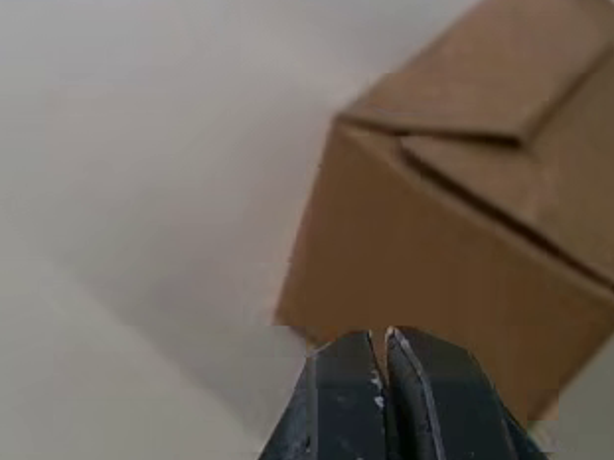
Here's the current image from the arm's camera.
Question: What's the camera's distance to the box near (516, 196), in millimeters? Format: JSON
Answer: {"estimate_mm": 150}

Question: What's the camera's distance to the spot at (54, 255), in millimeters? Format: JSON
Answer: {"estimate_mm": 197}

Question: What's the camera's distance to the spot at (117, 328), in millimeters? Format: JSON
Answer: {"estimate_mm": 186}

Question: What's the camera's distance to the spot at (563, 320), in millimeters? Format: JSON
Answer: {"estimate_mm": 146}

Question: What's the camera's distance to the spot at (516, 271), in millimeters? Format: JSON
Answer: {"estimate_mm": 148}

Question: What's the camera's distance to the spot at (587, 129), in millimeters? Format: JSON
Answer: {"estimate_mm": 172}

